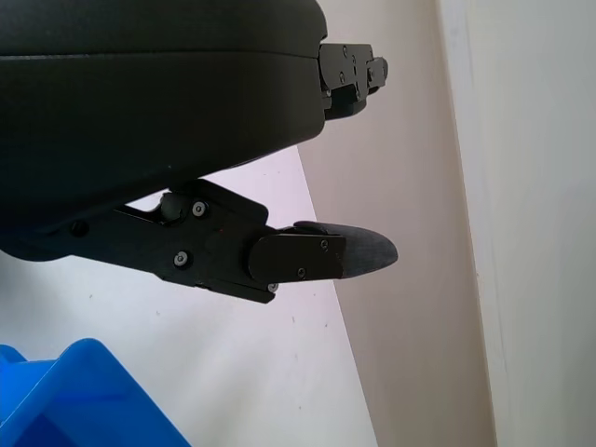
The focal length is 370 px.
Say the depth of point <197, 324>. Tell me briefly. Seen from the camera, point <197, 324> lies at a depth of 29.8 centimetres.
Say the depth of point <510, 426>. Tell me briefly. Seen from the camera, point <510, 426> lies at a depth of 60.6 centimetres.
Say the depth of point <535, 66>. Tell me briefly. Seen from the camera, point <535, 66> lies at a depth of 41.1 centimetres.
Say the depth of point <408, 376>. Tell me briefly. Seen from the camera, point <408, 376> lies at a depth of 61.7 centimetres.
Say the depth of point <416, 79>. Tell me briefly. Seen from the camera, point <416, 79> lies at a depth of 44.3 centimetres.
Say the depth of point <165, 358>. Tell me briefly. Seen from the camera, point <165, 358> lies at a depth of 26.4 centimetres.
